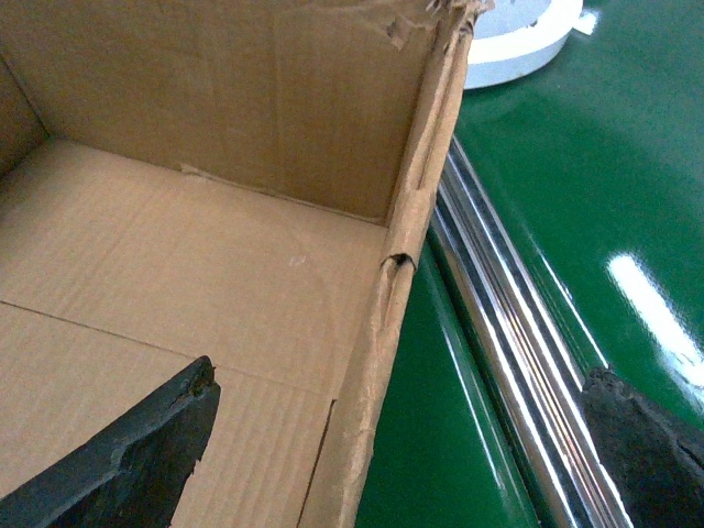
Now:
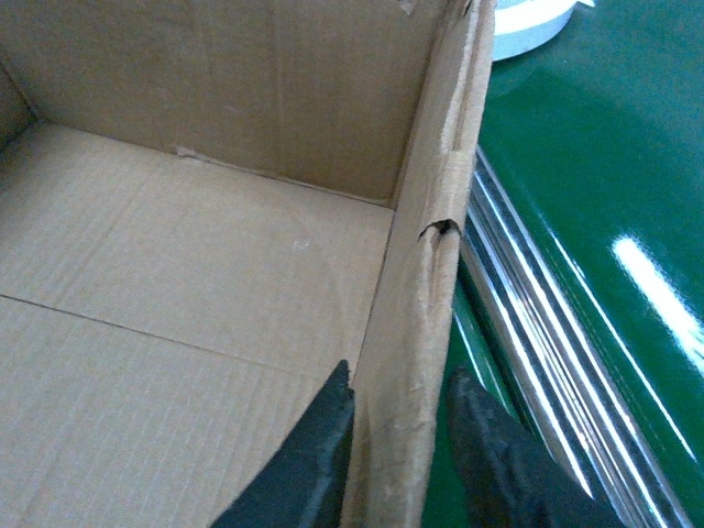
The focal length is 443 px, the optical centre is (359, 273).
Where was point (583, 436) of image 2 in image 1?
[564, 452]
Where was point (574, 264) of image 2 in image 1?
[561, 284]
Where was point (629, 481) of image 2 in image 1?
[608, 497]
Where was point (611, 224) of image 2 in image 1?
[600, 246]
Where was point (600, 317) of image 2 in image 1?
[584, 336]
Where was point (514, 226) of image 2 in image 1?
[503, 246]
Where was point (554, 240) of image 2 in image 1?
[543, 260]
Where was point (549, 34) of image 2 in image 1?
[543, 60]
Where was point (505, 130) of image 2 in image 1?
[498, 152]
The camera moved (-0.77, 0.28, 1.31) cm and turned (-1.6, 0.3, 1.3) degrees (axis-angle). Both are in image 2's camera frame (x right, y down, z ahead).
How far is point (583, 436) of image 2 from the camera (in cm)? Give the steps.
Match in image 1: (564, 452)
Lens distortion: small
Without the rotation = (564, 452) rotated by (1.6, -0.3, -1.3) degrees = (563, 433)
Disparity in x = 563 − 583 = -20 px
Pixels from centre = 563 − 359 = 204 px
Depth = (focal length × move right − pixels from centre × move ahead) / disparity = (443 × (-0.77) − 204 × 1.31) / (-20) = (-341.11 − 267.24) / (-20) = -608.35 / (-20) = 30.4 cm
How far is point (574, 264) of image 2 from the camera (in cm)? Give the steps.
Match in image 1: (561, 284)
Lens distortion: small
Without the rotation = (561, 284) rotated by (1.6, -0.3, -1.3) degrees = (558, 267)
Disparity in x = 558 − 574 = -16 px
Pixels from centre = 558 − 359 = 199 px
Depth = (focal length × move right − pixels from centre × move ahead) / disparity = (443 × (-0.77) − 199 × 1.31) / (-16) = (-341.11 − 260.69) / (-16) = -601.8 / (-16) = 37.6 cm
